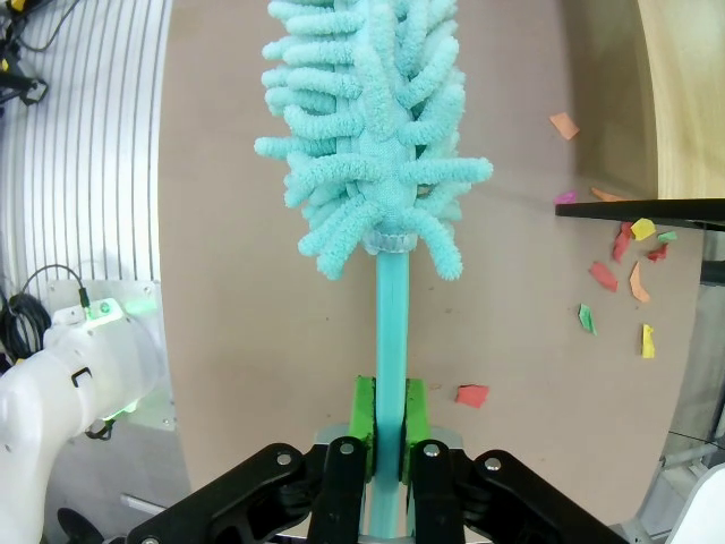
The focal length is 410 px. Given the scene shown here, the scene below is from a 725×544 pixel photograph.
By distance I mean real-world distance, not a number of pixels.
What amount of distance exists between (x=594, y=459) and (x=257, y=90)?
0.498 m

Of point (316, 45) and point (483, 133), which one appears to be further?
point (483, 133)

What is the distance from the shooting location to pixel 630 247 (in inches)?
12.64

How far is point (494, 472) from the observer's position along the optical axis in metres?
0.099

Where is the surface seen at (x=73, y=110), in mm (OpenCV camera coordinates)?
(-467, -287, 532)

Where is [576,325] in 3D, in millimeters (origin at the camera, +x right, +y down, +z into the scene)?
(204, 39, 344)

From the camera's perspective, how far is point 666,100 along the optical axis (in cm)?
16.2

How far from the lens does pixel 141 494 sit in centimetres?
130.5

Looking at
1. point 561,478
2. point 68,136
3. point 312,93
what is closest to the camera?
point 312,93

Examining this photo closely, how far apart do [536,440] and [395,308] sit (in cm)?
33.0

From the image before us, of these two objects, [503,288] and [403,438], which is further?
[503,288]

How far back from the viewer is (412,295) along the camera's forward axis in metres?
0.367

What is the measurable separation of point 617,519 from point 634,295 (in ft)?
0.911

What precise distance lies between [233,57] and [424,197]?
0.321m

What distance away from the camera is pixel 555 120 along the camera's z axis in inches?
12.49

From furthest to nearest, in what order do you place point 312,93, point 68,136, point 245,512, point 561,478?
point 68,136 → point 561,478 → point 312,93 → point 245,512

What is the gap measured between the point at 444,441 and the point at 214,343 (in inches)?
12.78

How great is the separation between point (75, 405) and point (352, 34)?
0.494 meters

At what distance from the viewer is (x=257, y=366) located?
1.298 feet

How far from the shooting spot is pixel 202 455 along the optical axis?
42.3 centimetres

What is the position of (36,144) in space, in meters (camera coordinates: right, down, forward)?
(-0.568, -0.249, 0.553)

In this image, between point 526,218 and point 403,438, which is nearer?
point 403,438

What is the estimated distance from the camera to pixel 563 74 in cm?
30.8
